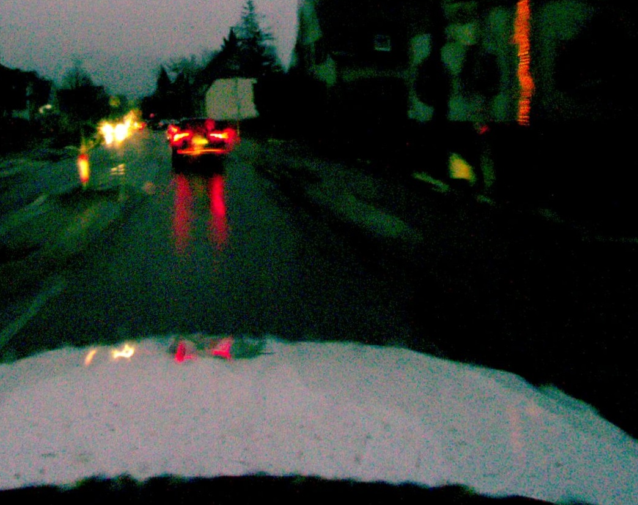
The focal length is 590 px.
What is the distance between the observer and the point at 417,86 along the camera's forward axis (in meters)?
24.9

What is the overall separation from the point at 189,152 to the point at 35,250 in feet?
40.5

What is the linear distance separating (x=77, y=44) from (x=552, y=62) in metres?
13.4

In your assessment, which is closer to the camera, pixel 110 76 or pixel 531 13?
pixel 110 76

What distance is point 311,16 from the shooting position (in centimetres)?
3940

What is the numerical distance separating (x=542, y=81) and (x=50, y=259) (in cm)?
1559

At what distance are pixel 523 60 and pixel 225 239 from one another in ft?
43.5

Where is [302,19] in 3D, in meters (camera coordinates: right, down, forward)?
(-1.13, -16.15, 40.56)

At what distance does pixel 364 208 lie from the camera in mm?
10092

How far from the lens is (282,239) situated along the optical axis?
7.69 meters

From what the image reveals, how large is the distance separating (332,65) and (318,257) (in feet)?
104

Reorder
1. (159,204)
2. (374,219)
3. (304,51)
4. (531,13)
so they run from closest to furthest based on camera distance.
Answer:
1. (374,219)
2. (159,204)
3. (531,13)
4. (304,51)

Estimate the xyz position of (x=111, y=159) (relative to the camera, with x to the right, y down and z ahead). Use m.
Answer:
(-4.19, -1.74, 11.35)

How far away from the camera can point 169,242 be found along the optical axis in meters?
7.45

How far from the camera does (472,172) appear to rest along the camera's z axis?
35.9 ft

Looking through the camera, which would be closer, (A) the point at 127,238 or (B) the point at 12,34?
(B) the point at 12,34

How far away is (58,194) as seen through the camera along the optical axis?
11141mm

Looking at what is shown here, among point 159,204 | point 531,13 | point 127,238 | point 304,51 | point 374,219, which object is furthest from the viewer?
point 304,51

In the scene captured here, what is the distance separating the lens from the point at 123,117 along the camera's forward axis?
37.1 ft

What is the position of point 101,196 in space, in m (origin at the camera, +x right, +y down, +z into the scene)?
(-4.28, -0.99, 11.14)

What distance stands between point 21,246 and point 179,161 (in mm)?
12325

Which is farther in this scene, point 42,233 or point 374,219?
point 374,219

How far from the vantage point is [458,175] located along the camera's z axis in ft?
35.7
